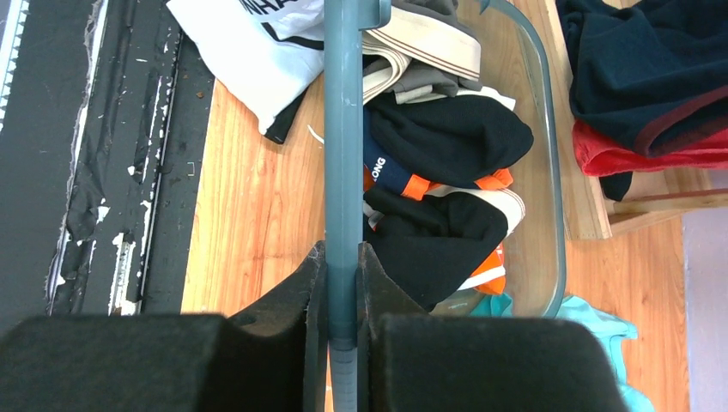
depth at the spot at (441, 211): 13.9 inches.
the spot at (226, 264) range from camera: 13.8 inches.
the spot at (208, 26) depth (from camera): 13.6 inches.
front-most of the spot at (63, 25), the spot at (491, 396): The spot at (491, 396).
